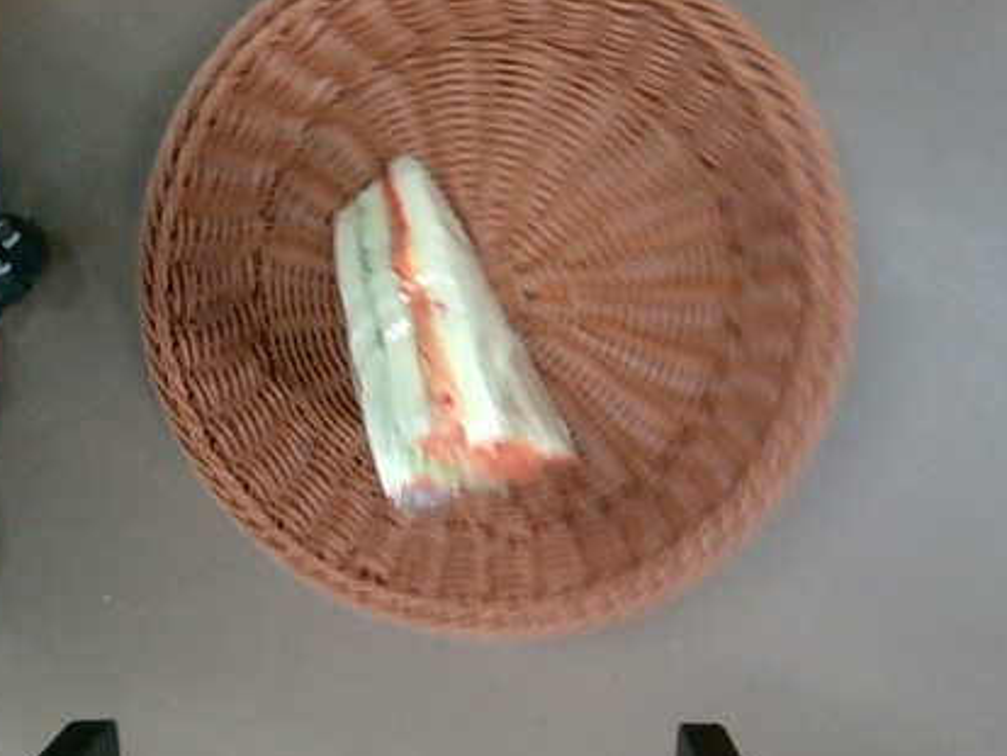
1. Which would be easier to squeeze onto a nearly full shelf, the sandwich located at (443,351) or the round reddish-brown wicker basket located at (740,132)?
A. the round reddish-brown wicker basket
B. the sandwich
B
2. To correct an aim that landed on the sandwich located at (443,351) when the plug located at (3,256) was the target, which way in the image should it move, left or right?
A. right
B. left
B
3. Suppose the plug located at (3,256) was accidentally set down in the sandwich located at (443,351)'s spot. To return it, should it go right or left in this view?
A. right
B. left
B
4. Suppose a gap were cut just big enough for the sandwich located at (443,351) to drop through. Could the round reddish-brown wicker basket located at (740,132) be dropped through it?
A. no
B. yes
A
